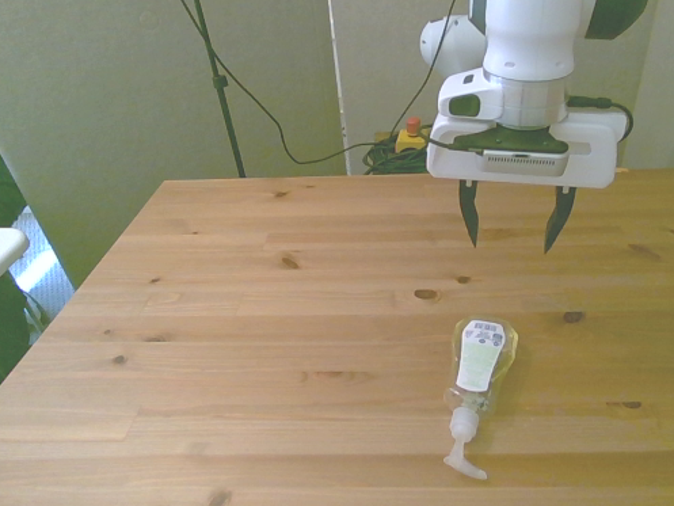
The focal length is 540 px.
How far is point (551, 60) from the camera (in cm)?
48.5
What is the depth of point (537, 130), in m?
0.537
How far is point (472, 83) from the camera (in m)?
0.545
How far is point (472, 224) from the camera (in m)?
0.631
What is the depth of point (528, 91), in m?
0.497
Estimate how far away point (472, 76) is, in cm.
56.4
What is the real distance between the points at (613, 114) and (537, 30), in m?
0.131
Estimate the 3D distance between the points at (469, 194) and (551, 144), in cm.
10.7
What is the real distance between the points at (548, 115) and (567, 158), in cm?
6.3
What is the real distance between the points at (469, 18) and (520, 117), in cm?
12.4
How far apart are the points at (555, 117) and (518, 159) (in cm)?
6.4
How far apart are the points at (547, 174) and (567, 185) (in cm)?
2.9
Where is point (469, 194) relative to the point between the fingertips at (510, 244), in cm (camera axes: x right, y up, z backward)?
-5.5, 5.9, 4.2
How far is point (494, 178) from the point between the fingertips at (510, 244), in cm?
10.6
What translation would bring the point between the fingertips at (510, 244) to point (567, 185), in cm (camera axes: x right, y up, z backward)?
4.7, 6.8, 7.2
